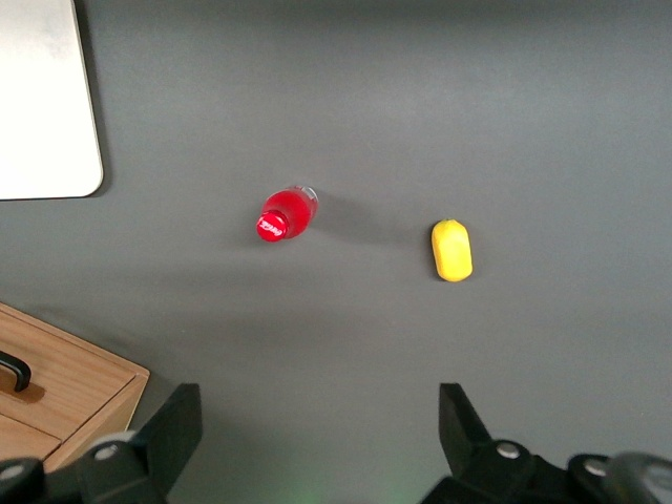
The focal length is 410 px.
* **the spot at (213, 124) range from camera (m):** 0.522
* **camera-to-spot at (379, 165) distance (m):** 0.529
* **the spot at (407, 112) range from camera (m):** 0.513
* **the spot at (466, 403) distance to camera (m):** 0.118
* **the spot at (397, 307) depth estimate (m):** 0.573
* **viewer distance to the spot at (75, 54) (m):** 0.506
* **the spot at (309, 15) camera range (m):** 0.490
